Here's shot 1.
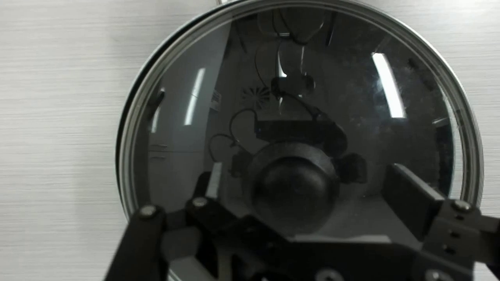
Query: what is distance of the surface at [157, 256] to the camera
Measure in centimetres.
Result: 9.1 centimeters
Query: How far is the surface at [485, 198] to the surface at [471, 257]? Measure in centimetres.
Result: 32.3 centimeters
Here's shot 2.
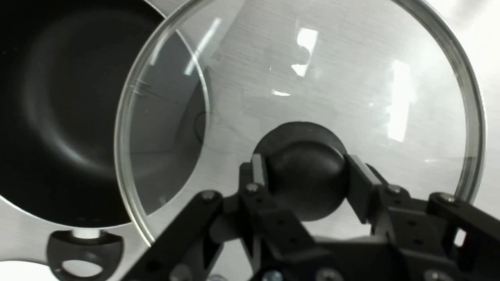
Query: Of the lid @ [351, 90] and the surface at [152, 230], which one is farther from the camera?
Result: The lid @ [351, 90]
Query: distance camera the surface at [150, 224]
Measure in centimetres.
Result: 22.9 centimeters
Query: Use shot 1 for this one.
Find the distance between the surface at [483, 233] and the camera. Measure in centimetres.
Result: 11.2 centimeters
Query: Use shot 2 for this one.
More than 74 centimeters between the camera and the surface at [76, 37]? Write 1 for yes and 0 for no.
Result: 0
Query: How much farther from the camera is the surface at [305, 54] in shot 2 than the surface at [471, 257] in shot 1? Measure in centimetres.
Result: 28.8 centimeters
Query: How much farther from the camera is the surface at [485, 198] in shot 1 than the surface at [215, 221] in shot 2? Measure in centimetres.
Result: 22.2 centimeters
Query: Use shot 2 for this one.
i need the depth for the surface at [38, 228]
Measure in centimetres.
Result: 36.0 centimeters
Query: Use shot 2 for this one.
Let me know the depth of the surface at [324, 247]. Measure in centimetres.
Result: 9.3 centimeters
